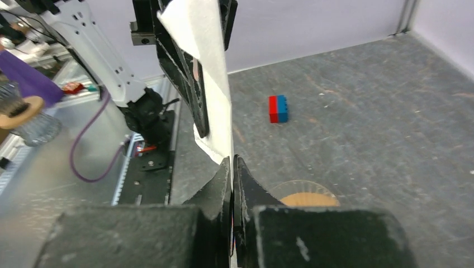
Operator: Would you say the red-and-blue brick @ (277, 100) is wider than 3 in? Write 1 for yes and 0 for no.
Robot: 0
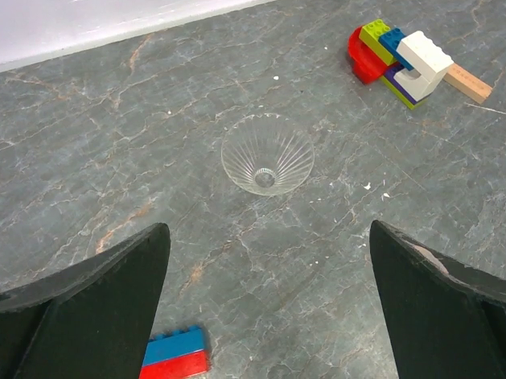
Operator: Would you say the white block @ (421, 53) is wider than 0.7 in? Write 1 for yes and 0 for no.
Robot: 1
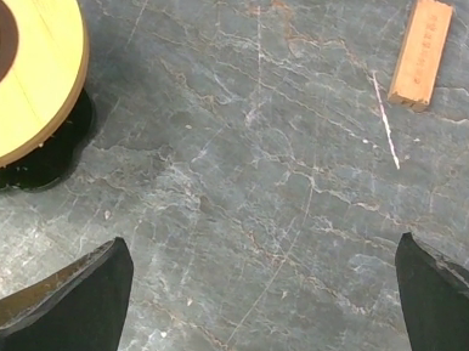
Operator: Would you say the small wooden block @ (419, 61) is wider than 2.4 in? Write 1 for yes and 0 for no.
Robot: 0
